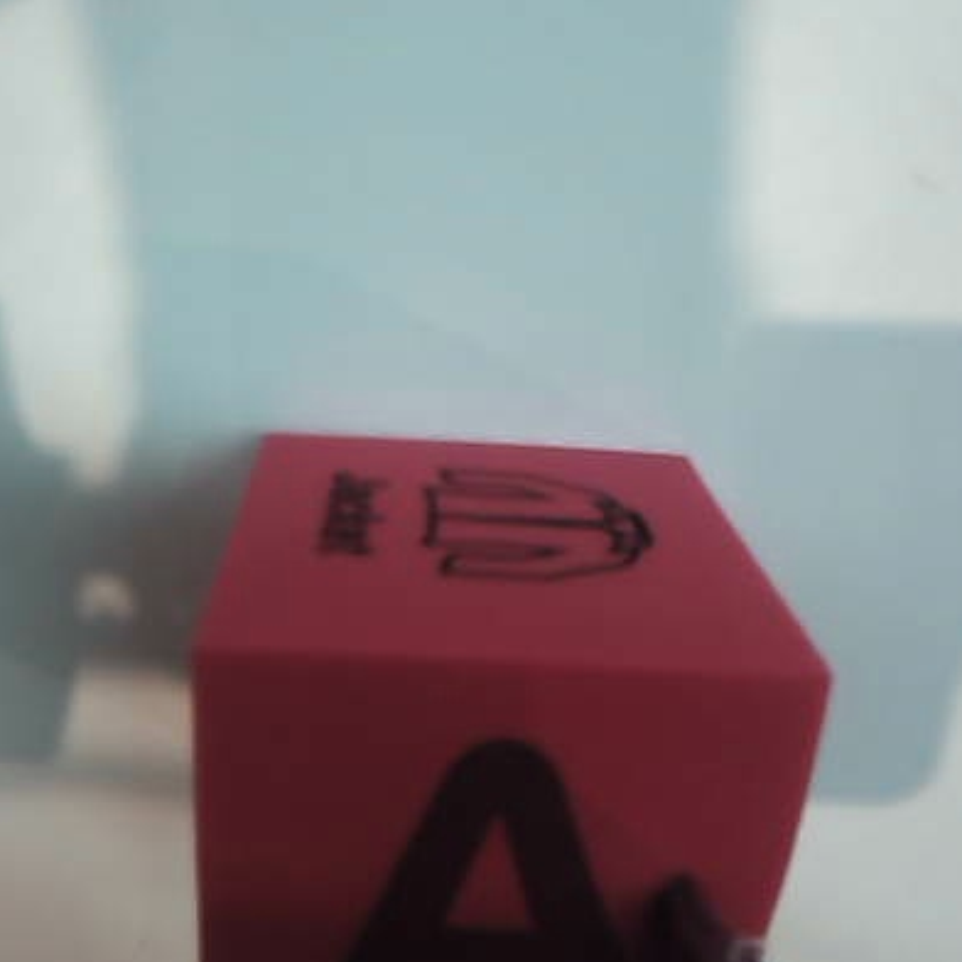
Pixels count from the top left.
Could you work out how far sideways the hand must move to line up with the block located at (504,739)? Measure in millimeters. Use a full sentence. The horizontal offset in the image from the tool tip to the block located at (504,739) is 19 mm to the right.
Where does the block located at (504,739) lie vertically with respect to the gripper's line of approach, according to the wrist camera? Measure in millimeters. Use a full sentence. Looking through the wrist camera, the vertical separation between the gripper's forward line and the block located at (504,739) is 15 mm up.
